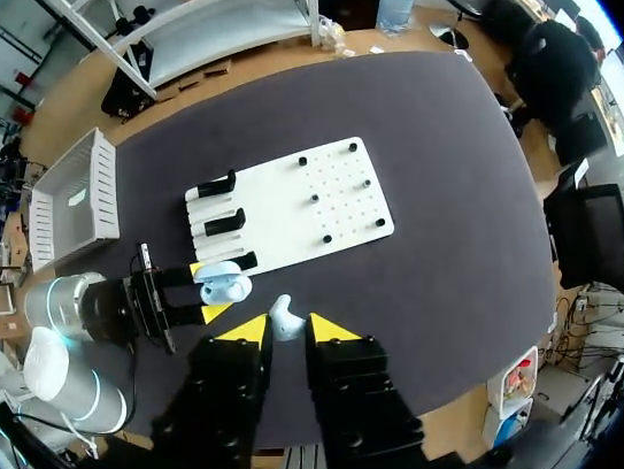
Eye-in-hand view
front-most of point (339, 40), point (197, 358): point (197, 358)
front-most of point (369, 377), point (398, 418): point (398, 418)
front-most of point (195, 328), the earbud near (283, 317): earbud near (283, 317)
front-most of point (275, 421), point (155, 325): point (155, 325)
